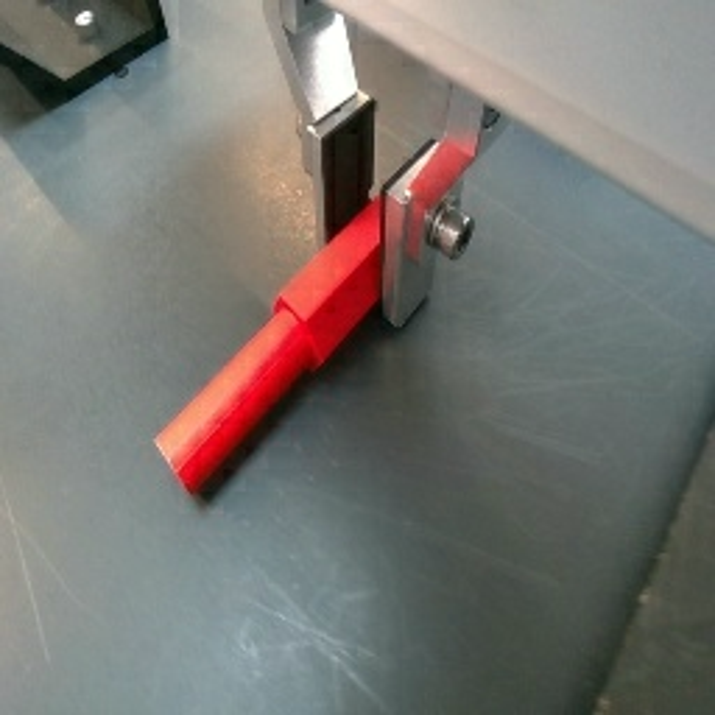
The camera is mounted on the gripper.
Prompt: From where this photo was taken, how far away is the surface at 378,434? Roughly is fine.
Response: 129 millimetres

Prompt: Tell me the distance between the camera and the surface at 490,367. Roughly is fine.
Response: 137 millimetres

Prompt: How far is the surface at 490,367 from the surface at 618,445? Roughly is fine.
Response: 39 millimetres

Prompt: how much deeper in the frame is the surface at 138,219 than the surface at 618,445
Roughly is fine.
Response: 49 millimetres

